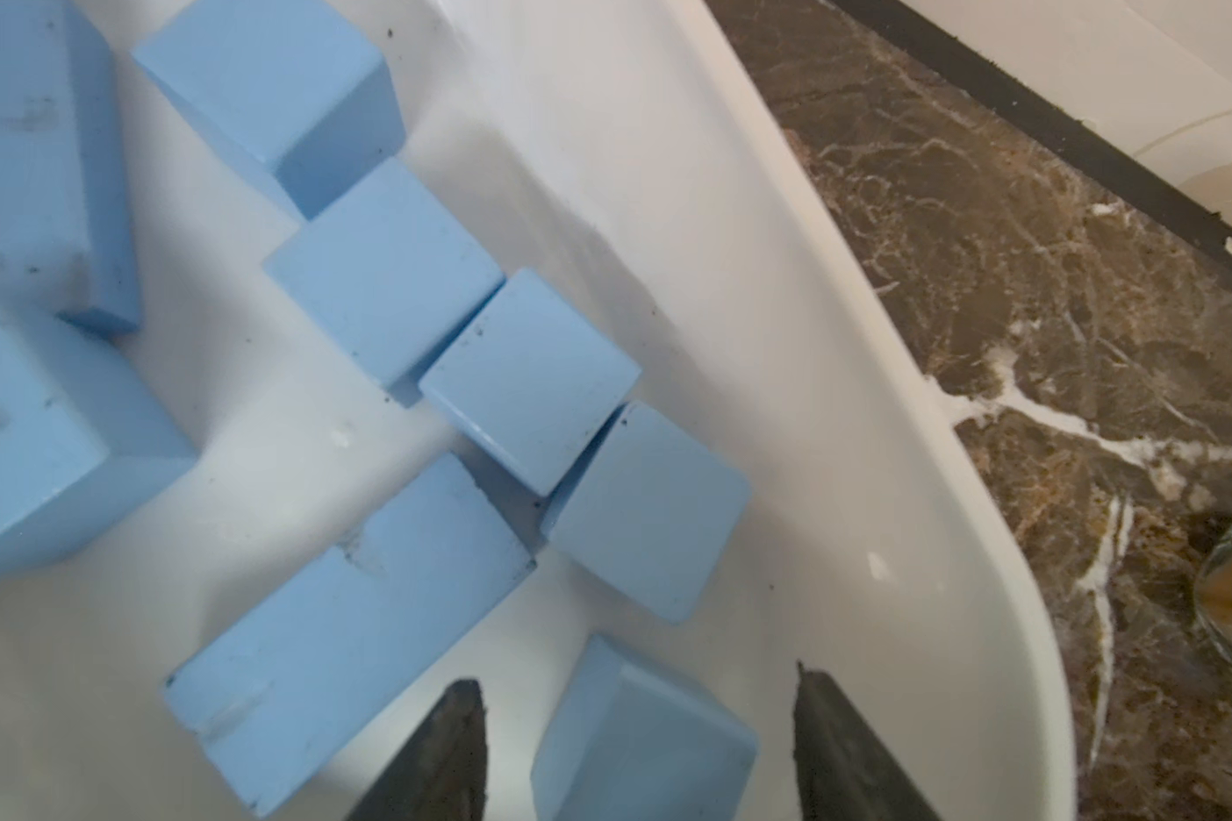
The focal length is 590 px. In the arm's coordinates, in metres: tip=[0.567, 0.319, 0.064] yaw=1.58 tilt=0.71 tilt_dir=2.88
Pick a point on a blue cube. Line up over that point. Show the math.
Blue cube: pixel (638, 769)
Spot straight below the gripper: (606, 658)
Offset right in the image ~ 0.001 m
Offset up in the image ~ -0.012 m
Image right, in the arm's axes = (cos(yaw), sin(yaw)) = (cos(1.58), sin(1.58)) = (-0.009, 1.000)
Image up, in the arm's axes = (-sin(yaw), cos(yaw)) = (-1.000, -0.009)
Move = offset right * image right + offset up * image up = 0.001 * (-0.009, 1.000) + (-0.012) * (-1.000, -0.009) = (0.012, 0.001) m
New position = tip + move = (0.567, 0.319) + (0.012, 0.001) = (0.579, 0.320) m
Distance to move = sqrt(0.012**2 + 0.001**2) = 0.012 m
Lined up before the move (within 0.02 m)? 0.012 < 0.02, so yes
